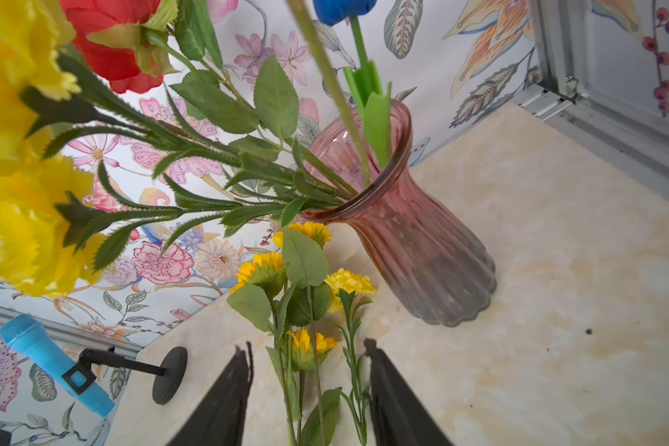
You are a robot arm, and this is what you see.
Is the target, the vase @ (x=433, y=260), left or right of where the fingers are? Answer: right
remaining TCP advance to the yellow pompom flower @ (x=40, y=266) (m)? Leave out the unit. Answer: 0.026
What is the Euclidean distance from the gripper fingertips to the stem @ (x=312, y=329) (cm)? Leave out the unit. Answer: 26.2
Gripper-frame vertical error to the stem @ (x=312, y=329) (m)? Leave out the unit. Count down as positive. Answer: 0.185
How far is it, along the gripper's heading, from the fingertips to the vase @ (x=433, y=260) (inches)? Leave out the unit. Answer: 4.6
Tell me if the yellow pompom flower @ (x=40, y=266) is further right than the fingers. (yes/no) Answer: No.
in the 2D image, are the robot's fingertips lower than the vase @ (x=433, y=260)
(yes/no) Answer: Yes.
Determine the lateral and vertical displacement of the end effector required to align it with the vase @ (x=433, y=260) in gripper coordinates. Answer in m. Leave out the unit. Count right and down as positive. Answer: (0.102, 0.035)
